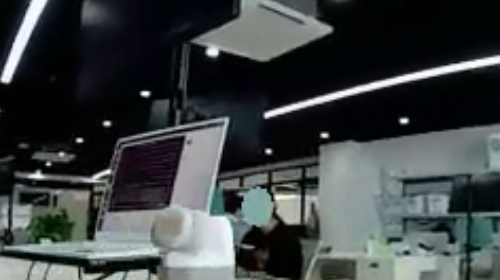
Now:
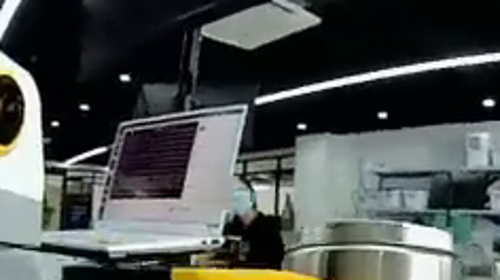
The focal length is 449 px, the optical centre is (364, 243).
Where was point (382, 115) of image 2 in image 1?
[404, 121]
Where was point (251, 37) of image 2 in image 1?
[261, 48]
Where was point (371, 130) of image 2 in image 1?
[394, 136]
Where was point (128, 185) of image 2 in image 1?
[123, 198]
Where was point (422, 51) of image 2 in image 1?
[436, 56]
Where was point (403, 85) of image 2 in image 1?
[421, 90]
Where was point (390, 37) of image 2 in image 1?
[405, 42]
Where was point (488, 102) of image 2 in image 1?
out of view
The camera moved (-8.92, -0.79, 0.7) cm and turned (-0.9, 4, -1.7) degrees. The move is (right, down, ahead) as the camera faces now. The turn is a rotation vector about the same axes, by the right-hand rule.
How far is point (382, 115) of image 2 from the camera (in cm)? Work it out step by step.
Same point in image 1: (404, 121)
Lens distortion: small
Without the rotation = (404, 121) rotated by (0.9, -4, 1.7) degrees = (376, 115)
Disparity in x = 376 - 382 = -6 px, too small to triangulate
Depth ~ 589.5 cm
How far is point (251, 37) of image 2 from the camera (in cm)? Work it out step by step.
Same point in image 1: (261, 48)
Lens distortion: too large to triangulate
Depth ~ 332.3 cm
